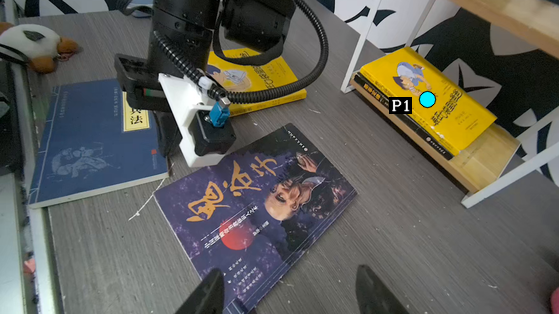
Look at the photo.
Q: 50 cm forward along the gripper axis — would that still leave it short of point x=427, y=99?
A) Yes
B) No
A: B) No
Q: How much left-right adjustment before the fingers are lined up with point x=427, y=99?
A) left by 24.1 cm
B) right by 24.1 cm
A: B) right by 24.1 cm
